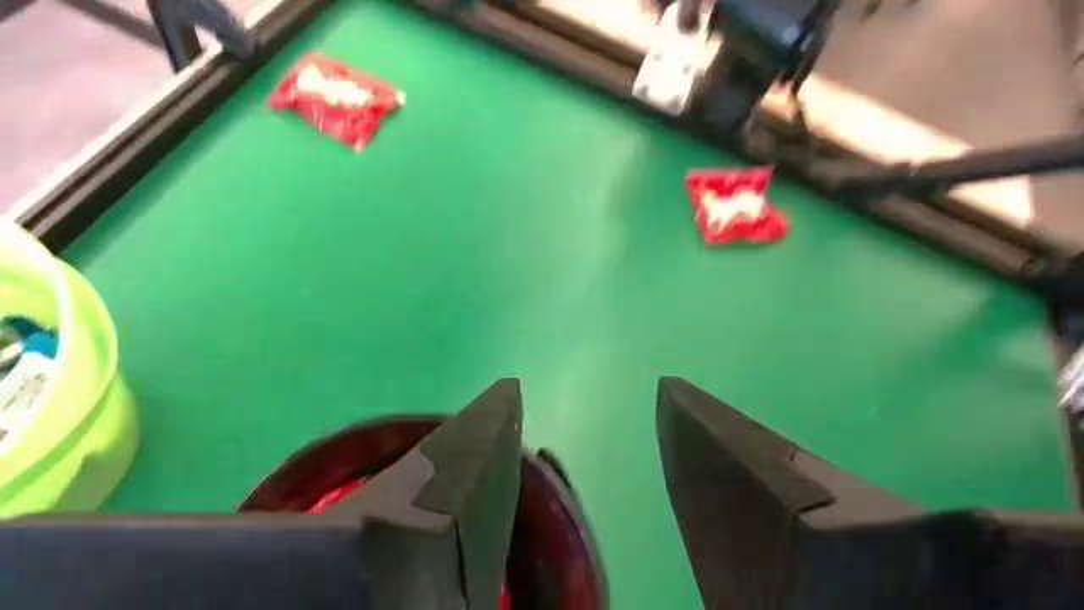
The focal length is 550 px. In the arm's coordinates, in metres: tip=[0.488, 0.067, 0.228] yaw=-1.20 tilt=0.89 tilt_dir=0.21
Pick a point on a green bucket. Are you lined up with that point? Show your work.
Green bucket: pixel (65, 460)
Going straight down, the gripper lands at: (486, 547)
Offset right in the image: about -0.174 m
Offset up in the image: about 0.017 m
Image right, in the arm's axes = (cos(yaw), sin(yaw)) = (cos(-1.20), sin(-1.20)) = (0.362, -0.932)
Image up, in the arm's axes = (-sin(yaw), cos(yaw)) = (0.932, 0.362)
Move = offset right * image right + offset up * image up = -0.174 * (0.362, -0.932) + 0.017 * (0.932, 0.362) = (-0.047, 0.168) m
Target = tip + move = (0.488, 0.067) + (-0.047, 0.168) = (0.441, 0.235) m
Length of the move = sqrt((-0.047)^2 + 0.168^2) = 0.174 m
Lined up (within 0.02 m)? 0.174 >= 0.02, so no
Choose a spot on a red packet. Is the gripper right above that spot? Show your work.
Red packet: pixel (332, 94)
Going straight down, the gripper lands at: (486, 547)
Offset right in the image: about -0.140 m
Offset up in the image: about 0.325 m
Image right, in the arm's axes = (cos(yaw), sin(yaw)) = (cos(-1.20), sin(-1.20)) = (0.362, -0.932)
Image up, in the arm's axes = (-sin(yaw), cos(yaw)) = (0.932, 0.362)
Move = offset right * image right + offset up * image up = -0.140 * (0.362, -0.932) + 0.325 * (0.932, 0.362) = (0.252, 0.248) m
Target = tip + move = (0.488, 0.067) + (0.252, 0.248) = (0.740, 0.315) m
Length of the move = sqrt(0.252^2 + 0.248^2) = 0.354 m
Lined up (within 0.02 m)? 0.354 >= 0.02, so no
